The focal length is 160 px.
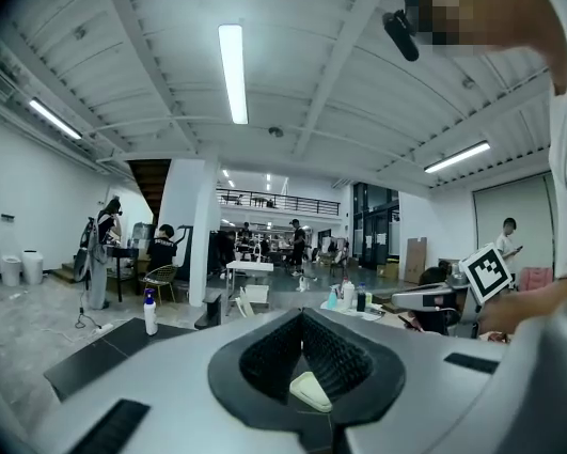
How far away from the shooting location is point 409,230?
385.1cm

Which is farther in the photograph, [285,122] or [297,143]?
[297,143]

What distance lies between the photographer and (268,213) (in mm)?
4841

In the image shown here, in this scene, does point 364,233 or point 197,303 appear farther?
point 364,233

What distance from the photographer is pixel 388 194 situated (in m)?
4.21

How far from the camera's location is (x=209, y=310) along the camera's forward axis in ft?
1.67

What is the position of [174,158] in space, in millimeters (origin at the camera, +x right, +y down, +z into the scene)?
(-2202, -1362, 2826)

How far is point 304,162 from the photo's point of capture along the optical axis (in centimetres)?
285.9

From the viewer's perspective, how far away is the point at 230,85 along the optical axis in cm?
122.0

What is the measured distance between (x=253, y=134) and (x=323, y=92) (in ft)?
4.64

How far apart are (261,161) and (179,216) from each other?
1.87 metres

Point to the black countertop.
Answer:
(89, 364)

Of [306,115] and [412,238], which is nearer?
[306,115]

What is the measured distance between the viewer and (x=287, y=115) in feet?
6.45

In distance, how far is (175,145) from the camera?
2627 mm

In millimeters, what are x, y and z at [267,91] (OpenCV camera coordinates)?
(-217, -1588, 1577)

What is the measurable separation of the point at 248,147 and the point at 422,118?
2.77 meters

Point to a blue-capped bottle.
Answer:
(150, 314)

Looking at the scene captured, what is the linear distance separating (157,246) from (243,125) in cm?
219.1
